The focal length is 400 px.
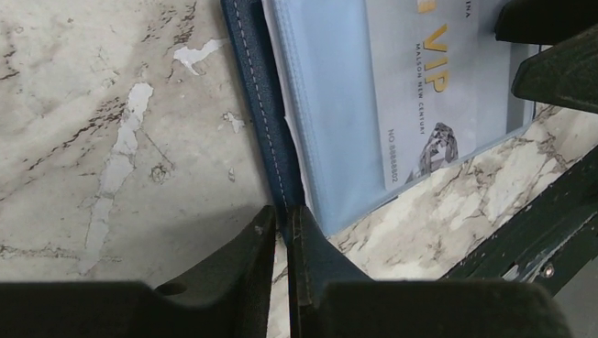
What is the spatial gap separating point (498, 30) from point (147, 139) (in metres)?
0.147

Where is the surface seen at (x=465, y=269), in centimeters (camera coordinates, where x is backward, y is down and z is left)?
(-25.1, 6.4, -10.5)

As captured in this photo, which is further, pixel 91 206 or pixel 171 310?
pixel 91 206

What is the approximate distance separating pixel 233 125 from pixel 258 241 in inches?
1.88

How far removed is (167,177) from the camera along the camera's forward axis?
5.13 inches

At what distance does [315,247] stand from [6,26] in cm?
9.4

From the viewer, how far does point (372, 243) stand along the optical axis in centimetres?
19.5

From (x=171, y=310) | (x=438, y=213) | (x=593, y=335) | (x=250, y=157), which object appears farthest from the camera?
(x=593, y=335)

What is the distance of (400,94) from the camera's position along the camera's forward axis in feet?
0.513

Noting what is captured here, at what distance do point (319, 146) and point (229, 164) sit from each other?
3.3 cm

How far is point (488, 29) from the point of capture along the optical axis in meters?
0.167

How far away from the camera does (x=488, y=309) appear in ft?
0.107

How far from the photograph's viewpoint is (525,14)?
0.520 ft

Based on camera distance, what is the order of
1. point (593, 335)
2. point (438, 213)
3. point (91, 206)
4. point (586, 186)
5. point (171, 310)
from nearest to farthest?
point (171, 310) → point (91, 206) → point (438, 213) → point (586, 186) → point (593, 335)

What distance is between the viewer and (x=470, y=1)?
157 mm

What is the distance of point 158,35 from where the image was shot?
0.376ft

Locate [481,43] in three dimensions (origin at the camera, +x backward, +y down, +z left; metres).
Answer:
(-0.168, -0.054, -0.078)

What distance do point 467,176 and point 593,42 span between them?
4.41 inches

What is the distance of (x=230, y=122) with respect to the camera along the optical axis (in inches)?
5.32

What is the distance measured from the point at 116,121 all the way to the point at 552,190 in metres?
0.284

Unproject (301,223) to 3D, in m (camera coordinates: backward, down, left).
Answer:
(-0.121, 0.016, -0.001)

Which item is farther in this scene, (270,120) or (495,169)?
(495,169)

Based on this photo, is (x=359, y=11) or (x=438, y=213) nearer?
(x=359, y=11)
